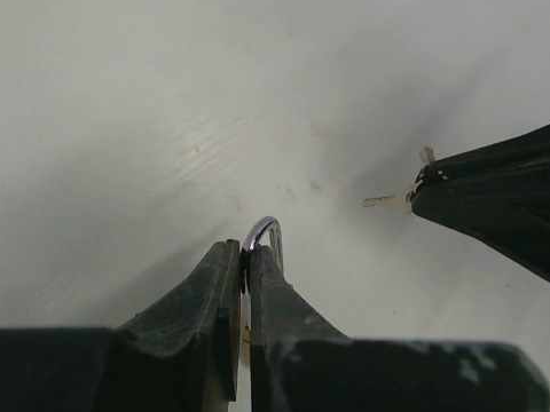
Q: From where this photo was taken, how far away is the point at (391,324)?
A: 23.6 cm.
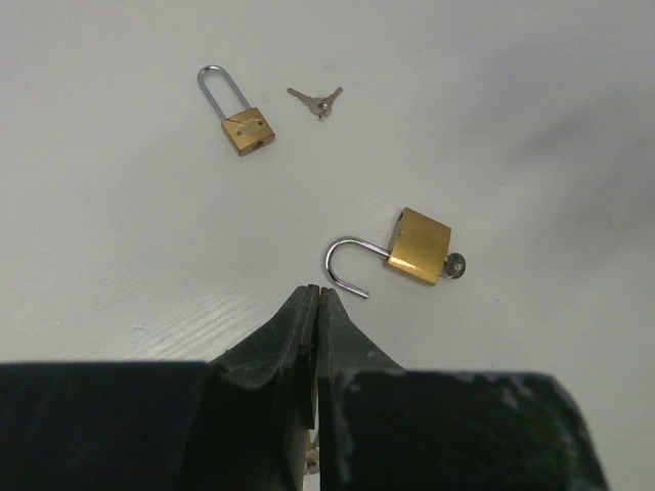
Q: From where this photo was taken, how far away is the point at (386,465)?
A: 3.0 cm.
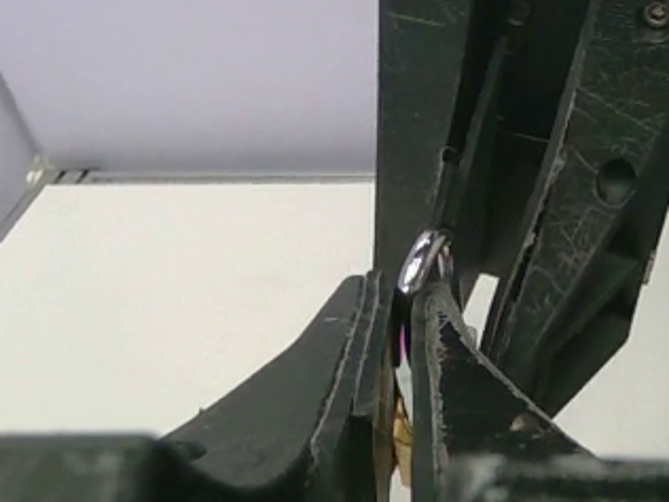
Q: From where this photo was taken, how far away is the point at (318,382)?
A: 9.7 cm.
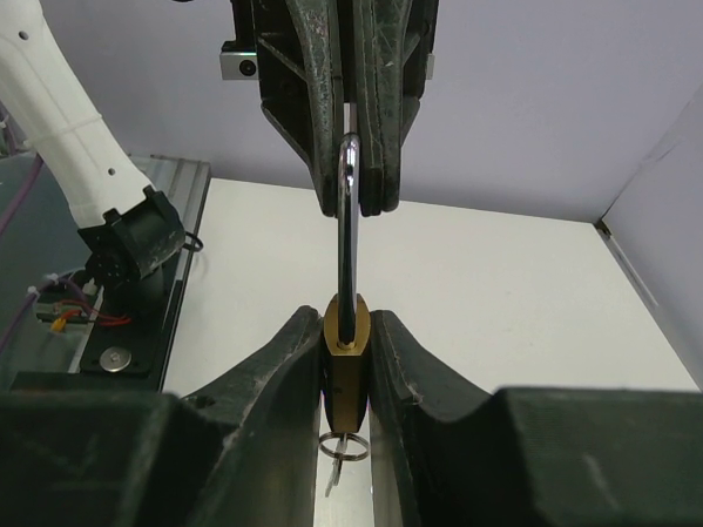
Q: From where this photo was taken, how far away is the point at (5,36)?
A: 35.0 cm.
